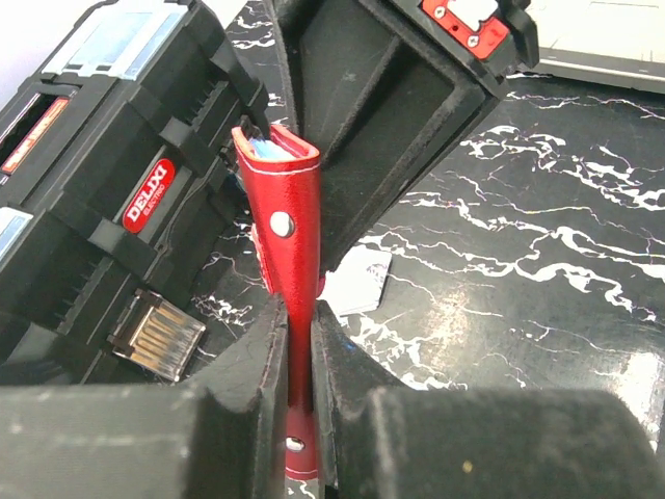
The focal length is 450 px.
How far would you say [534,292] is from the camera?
1.389 feet

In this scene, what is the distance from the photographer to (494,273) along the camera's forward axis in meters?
0.44

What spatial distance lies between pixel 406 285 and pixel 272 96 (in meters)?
0.37

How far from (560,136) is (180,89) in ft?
1.33

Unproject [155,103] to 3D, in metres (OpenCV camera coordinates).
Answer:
(-0.163, -0.134, 0.403)

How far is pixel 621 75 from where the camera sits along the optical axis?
1.617 ft

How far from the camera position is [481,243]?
1.513 ft

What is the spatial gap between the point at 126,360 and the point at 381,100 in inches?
14.79

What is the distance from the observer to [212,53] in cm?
45.1

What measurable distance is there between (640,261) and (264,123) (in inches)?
16.12

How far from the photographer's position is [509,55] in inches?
4.52

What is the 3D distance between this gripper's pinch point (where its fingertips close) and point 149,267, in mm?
303

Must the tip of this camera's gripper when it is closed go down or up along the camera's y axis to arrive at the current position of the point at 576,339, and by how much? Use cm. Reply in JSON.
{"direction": "down", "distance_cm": 5.8}

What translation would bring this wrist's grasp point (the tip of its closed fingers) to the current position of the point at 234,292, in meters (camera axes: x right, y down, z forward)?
(-0.100, 0.030, 0.355)

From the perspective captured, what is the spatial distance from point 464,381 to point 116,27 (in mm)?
487

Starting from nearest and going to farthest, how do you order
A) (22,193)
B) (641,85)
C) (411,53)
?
(411,53) → (22,193) → (641,85)

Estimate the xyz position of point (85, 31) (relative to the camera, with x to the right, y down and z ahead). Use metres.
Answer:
(-0.266, -0.235, 0.467)

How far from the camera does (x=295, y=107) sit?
14.0 centimetres

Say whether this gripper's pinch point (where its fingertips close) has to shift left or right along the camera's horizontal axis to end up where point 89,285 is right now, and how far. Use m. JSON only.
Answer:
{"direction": "left", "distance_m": 0.197}

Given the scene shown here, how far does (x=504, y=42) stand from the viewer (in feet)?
0.34

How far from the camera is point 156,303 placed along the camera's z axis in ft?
1.39

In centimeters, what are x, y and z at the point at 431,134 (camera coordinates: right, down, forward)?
(2.6, -3.0, 11.9)

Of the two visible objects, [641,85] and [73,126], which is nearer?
[73,126]

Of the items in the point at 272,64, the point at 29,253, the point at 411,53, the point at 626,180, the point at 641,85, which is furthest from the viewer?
the point at 272,64

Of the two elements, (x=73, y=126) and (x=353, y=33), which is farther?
(x=73, y=126)

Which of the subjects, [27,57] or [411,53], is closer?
[411,53]

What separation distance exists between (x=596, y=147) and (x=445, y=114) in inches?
17.81
